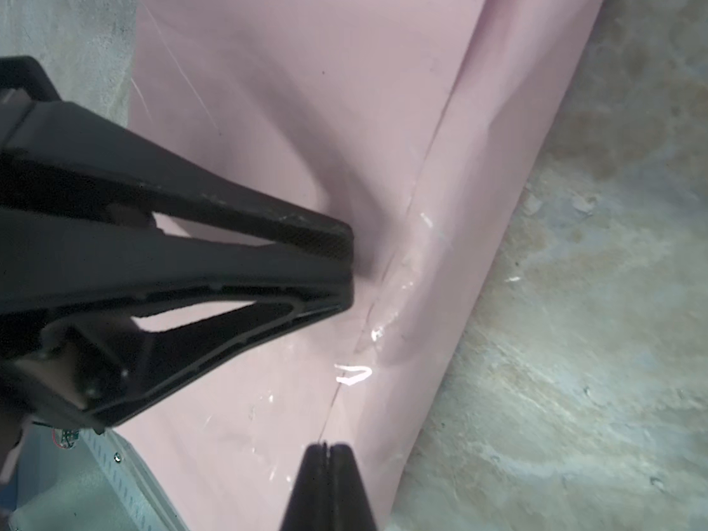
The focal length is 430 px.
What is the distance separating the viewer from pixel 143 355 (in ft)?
0.38

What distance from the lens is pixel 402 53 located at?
0.09 m

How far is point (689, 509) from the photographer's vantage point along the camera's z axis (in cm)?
15.6

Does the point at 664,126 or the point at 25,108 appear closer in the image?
the point at 25,108

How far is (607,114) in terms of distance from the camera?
0.14 meters

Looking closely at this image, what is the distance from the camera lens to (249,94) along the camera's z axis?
0.404ft

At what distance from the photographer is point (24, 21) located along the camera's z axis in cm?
38.2

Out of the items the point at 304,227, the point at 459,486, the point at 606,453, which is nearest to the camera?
the point at 304,227

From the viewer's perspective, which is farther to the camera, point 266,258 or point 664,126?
point 664,126

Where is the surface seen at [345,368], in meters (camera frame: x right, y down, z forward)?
(-0.003, 0.027, 0.124)

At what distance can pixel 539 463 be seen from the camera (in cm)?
18.2

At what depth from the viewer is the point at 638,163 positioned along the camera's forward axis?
5.53 inches

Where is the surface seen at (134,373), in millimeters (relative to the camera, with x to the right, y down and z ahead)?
(-58, 26, 112)

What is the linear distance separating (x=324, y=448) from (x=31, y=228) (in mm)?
72

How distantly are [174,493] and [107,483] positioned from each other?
317 mm

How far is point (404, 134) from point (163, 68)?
100 millimetres

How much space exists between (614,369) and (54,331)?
169 mm

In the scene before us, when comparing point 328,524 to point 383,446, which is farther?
point 383,446

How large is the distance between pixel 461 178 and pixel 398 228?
19mm

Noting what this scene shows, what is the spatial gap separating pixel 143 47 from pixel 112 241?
4.00 inches

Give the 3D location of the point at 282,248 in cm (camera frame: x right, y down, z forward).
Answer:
(-1.6, -0.4, 9.6)

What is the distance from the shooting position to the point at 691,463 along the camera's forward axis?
0.501 feet

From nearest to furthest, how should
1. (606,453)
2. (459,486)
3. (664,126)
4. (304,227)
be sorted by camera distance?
(304,227) → (664,126) → (606,453) → (459,486)
